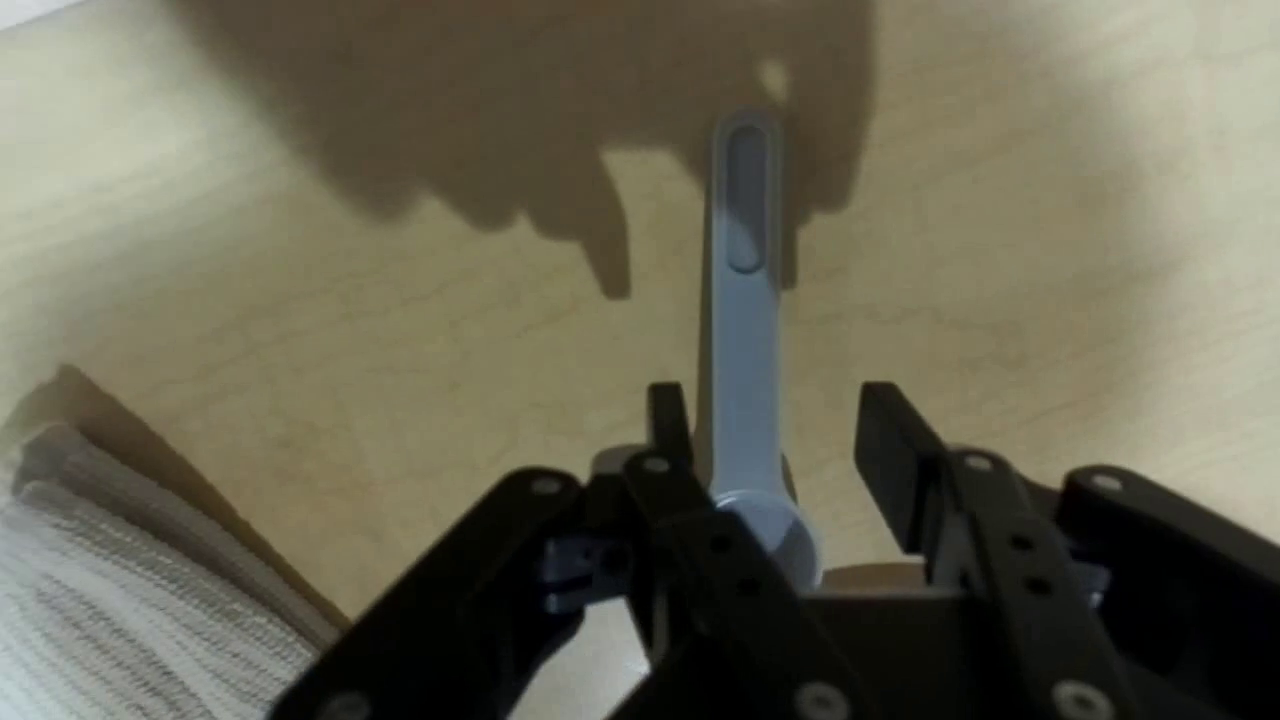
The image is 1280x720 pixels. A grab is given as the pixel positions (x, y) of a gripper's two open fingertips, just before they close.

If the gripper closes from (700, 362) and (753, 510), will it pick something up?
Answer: No

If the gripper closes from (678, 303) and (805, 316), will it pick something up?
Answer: Yes

